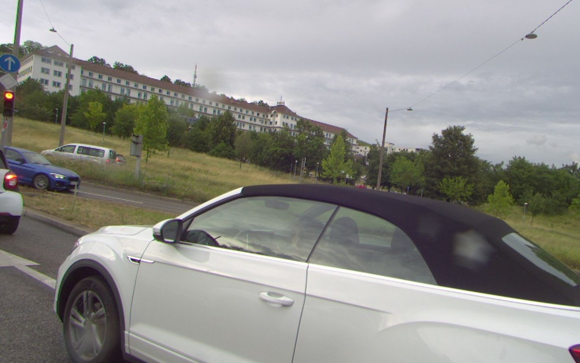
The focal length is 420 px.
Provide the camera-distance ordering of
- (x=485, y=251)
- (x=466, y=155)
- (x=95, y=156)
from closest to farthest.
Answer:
(x=485, y=251), (x=95, y=156), (x=466, y=155)

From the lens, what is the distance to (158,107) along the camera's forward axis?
159ft

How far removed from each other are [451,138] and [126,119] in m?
60.2

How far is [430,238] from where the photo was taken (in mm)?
1980

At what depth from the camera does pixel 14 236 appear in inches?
306

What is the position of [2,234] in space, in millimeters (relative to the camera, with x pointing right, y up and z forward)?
(-4878, -881, 7762)

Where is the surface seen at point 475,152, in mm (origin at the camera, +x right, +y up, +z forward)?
(34422, 5254, 74695)

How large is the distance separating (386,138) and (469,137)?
4049 centimetres

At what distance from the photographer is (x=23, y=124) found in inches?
2843

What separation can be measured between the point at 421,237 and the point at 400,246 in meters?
1.06

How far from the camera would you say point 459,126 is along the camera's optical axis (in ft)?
246

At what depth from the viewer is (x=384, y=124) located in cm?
4339

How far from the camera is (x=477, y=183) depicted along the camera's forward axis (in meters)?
74.0

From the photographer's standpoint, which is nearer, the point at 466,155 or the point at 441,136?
the point at 466,155

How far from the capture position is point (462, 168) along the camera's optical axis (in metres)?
72.0

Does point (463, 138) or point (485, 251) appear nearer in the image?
point (485, 251)

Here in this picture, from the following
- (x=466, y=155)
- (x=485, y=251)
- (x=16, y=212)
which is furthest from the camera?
(x=466, y=155)

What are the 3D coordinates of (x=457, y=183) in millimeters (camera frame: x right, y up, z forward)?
(27602, -321, 66666)

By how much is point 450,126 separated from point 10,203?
77.2 meters

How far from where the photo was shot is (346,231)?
2388mm

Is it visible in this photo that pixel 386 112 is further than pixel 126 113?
No

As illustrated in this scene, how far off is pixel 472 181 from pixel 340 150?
36.0 m

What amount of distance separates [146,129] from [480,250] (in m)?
47.4
